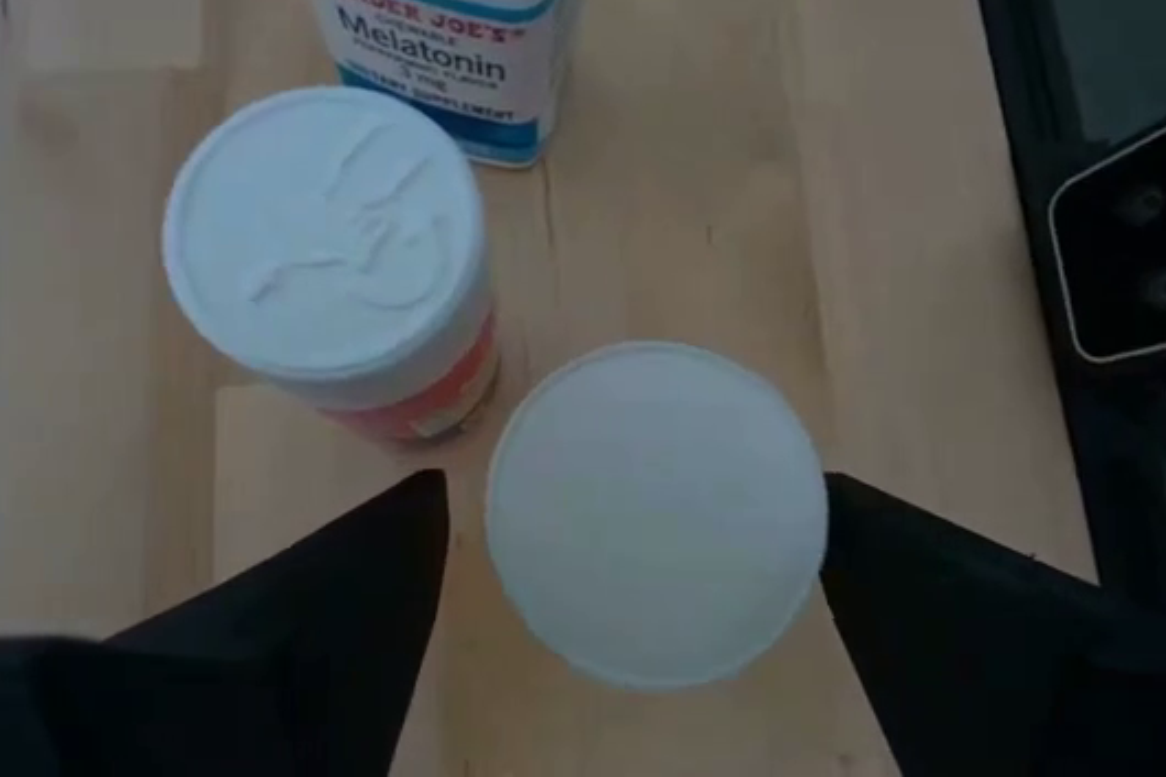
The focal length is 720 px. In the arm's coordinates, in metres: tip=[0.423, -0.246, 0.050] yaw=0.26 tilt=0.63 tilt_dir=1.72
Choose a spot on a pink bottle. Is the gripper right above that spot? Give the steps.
Pink bottle: at (328, 247)
Going straight down, the gripper lands at: (642, 511)
Error right in the picture ≈ -0.042 m
Error up in the picture ≈ 0.027 m
Picture right, in the arm's axes = (cos(yaw), sin(yaw)) = (cos(0.26), sin(0.26)) = (0.966, 0.257)
Picture up, in the arm's axes = (-sin(yaw), cos(yaw)) = (-0.257, 0.966)
Move = error right · picture right + error up · picture up = -0.042 · (0.966, 0.257) + 0.027 · (-0.257, 0.966) = (-0.048, 0.015) m
Target = tip + move = (0.423, -0.246) + (-0.048, 0.015) = (0.375, -0.231) m
Distance to move = √((-0.048)² + 0.015²) = 0.050 m
Lined up (within 0.02 m)? 0.050 ≥ 0.02, so no
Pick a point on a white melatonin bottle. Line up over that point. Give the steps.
White melatonin bottle: at (445, 64)
Going straight down, the gripper lands at: (642, 511)
Error right in the picture ≈ -0.035 m
Error up in the picture ≈ 0.084 m
Picture right, in the arm's axes = (cos(yaw), sin(yaw)) = (cos(0.26), sin(0.26)) = (0.966, 0.257)
Picture up, in the arm's axes = (-sin(yaw), cos(yaw)) = (-0.257, 0.966)
Move = error right · picture right + error up · picture up = -0.035 · (0.966, 0.257) + 0.084 · (-0.257, 0.966) = (-0.055, 0.072) m
Target = tip + move = (0.423, -0.246) + (-0.055, 0.072) = (0.368, -0.174) m
Distance to move = √((-0.055)² + 0.072²) = 0.091 m
Lined up before the move (within 0.02 m)? 0.091 ≥ 0.02, so no
